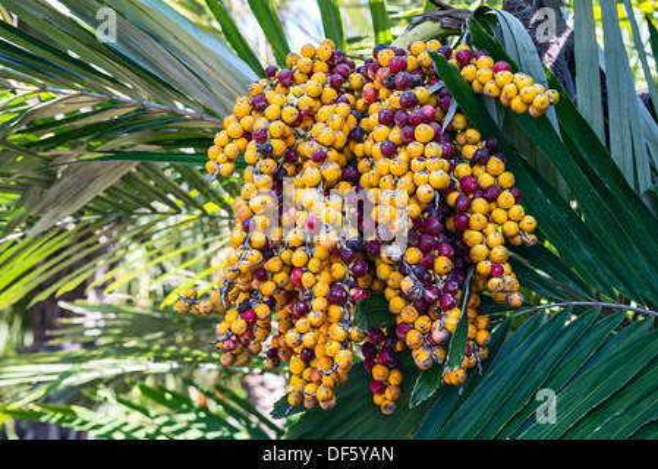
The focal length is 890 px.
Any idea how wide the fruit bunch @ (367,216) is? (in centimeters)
around 29.4 cm
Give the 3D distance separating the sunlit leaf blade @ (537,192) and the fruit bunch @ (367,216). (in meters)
around 0.150 m
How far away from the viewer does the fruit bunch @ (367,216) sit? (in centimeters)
around 66.7 cm
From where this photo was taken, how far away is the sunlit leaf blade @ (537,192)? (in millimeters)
around 720 mm
